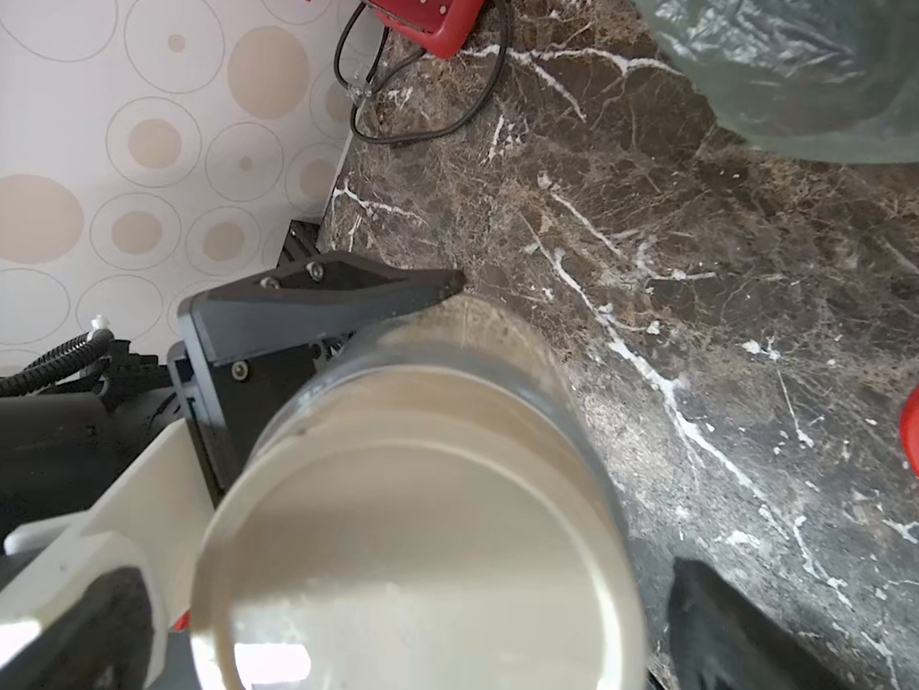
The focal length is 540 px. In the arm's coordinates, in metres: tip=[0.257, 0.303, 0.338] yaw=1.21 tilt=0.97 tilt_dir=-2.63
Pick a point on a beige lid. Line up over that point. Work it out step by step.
Beige lid: pixel (418, 615)
Spot straight below the gripper: (411, 593)
Offset right in the image ≈ 0.004 m
Offset up in the image ≈ 0.000 m
Image right, in the arm's axes = (cos(yaw), sin(yaw)) = (cos(1.21), sin(1.21)) = (0.353, 0.936)
Image up, in the arm's axes = (-sin(yaw), cos(yaw)) = (-0.936, 0.353)
Move = offset right × image right + offset up × image up = 0.004 × (0.353, 0.936) + 0.000 × (-0.936, 0.353) = (0.001, 0.004) m
New position = tip + move = (0.257, 0.303) + (0.001, 0.004) = (0.258, 0.307) m
Distance to move = √(0.001² + 0.004²) = 0.004 m
Lined up already (within 0.02 m)? 0.004 < 0.02, so yes
